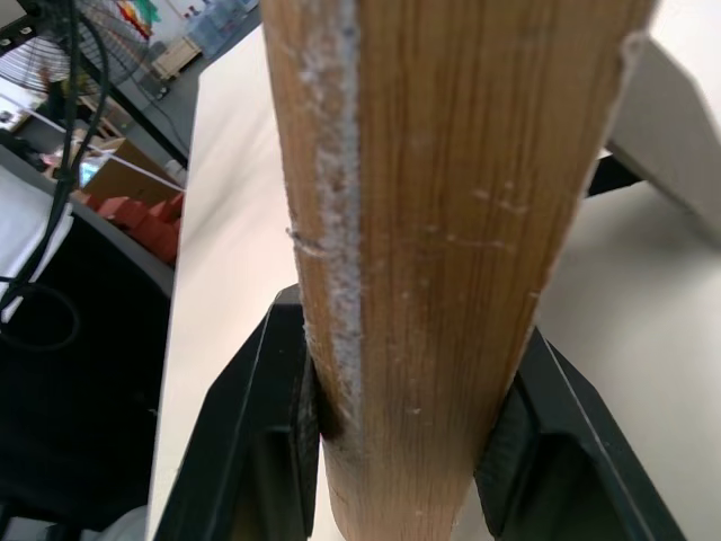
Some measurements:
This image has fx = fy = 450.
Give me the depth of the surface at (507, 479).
Approximately 0.064 meters.
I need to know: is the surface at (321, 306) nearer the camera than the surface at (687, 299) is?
Yes.
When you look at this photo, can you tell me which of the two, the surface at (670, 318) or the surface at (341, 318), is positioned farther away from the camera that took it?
The surface at (670, 318).
